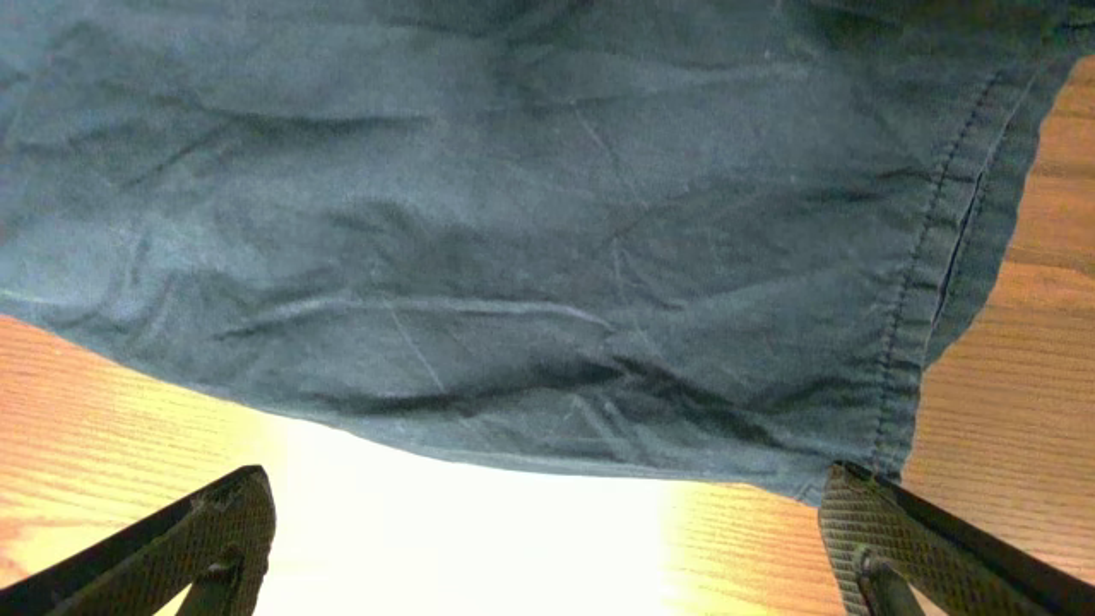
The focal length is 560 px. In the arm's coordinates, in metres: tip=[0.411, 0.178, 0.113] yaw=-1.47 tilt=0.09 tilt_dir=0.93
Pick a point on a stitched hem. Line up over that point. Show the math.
Stitched hem: at (935, 255)
Where the gripper would land: (565, 282)
Offset right in the picture ≈ 0.128 m
Offset up in the picture ≈ 0.015 m
Picture right, in the arm's axes = (cos(yaw), sin(yaw)) = (cos(-1.47), sin(-1.47)) = (0.101, -0.995)
Picture up, in the arm's axes = (-sin(yaw), cos(yaw)) = (0.995, 0.101)
Move = offset right × picture right + offset up × picture up = 0.128 × (0.101, -0.995) + 0.015 × (0.995, 0.101) = (0.028, -0.126) m
Goal = tip + move = (0.411, 0.178) + (0.028, -0.126) = (0.439, 0.052) m
Length of the move = √(0.028² + (-0.126)²) = 0.129 m
Lined up already (within 0.02 m)? 0.129 ≥ 0.02, so no
